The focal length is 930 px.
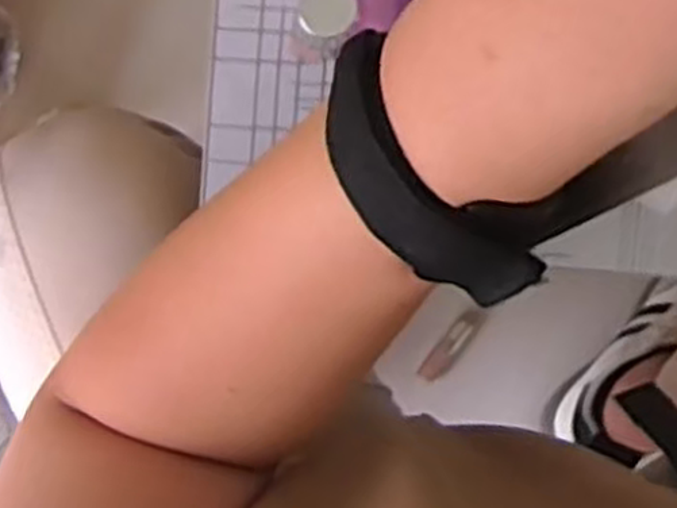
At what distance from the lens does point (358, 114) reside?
9.83 inches

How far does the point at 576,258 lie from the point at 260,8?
0.532 ft

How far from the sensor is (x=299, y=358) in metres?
0.300

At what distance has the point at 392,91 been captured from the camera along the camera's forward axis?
24.8 cm

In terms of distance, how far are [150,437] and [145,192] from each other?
13.9 cm

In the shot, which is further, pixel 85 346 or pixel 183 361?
pixel 85 346

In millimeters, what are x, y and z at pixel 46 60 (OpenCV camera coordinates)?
(-283, -189, 879)

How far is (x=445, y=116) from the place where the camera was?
9.24 inches

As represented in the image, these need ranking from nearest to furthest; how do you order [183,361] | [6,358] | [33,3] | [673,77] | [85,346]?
[673,77], [183,361], [85,346], [6,358], [33,3]

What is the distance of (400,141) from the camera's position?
24.5 cm

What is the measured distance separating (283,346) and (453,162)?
9.1cm

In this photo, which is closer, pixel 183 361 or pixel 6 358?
pixel 183 361

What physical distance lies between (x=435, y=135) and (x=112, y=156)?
22.1 centimetres

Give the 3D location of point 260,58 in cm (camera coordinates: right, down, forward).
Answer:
(-3.2, -7.8, 37.5)

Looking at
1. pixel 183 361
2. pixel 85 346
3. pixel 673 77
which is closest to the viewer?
pixel 673 77

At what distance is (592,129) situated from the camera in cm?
22.6

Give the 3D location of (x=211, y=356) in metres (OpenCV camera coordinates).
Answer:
(-0.042, 0.034, 0.307)

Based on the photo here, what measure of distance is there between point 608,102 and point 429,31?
48 millimetres

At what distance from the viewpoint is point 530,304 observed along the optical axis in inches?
38.25

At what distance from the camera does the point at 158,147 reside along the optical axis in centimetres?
42.7

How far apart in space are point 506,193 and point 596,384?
69.0 centimetres

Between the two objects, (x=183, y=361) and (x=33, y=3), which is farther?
(x=33, y=3)

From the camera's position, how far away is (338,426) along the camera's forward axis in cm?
36.6
